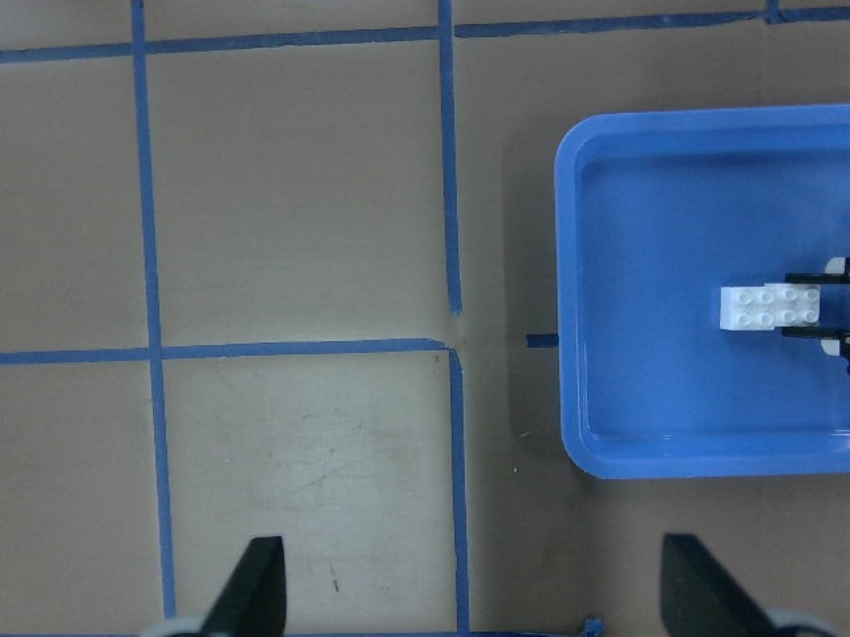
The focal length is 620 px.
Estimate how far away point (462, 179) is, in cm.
47.8
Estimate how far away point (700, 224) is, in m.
0.472
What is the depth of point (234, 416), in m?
0.495
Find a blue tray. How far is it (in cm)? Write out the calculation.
Location: (683, 205)
Opposite edges: (701, 111), (710, 475)
Size in pixels = √((710 − 701)² + (475 − 111)²) = 364 px
Physical size ≈ 26.3 cm
Distance from the camera = focal length × physical size / size in pixels = 620 × 26.3 / 364 = 44.8 cm
